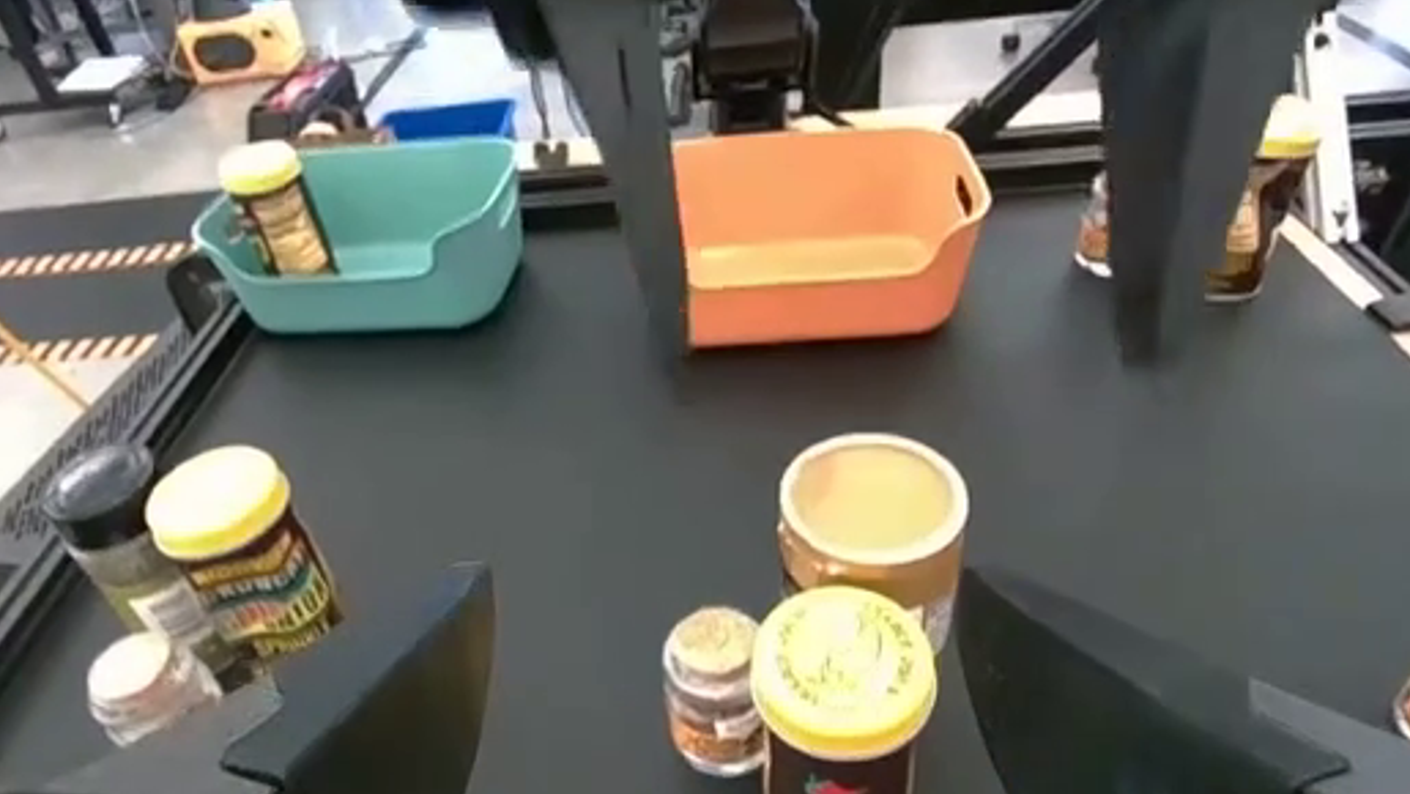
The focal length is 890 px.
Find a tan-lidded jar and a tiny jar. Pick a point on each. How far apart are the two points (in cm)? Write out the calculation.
Tan-lidded jar: pixel (874, 496), depth ≈ 28.8 cm
Tiny jar: pixel (710, 713), depth ≈ 31.5 cm
Gap in the image plane ≈ 9.3 cm
Depth gap = 31.5 - 28.8 = 2.7 cm
Distance = √(gap in the image plane² + depth gap²) = √(9.3² + 2.7²) = 9.7 cm
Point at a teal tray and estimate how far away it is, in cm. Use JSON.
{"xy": [420, 198], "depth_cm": 67.2}
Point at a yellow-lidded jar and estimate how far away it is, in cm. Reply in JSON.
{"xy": [225, 524], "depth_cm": 32.3}
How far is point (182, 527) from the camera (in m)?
0.32
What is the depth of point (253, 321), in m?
0.64
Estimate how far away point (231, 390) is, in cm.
58.2
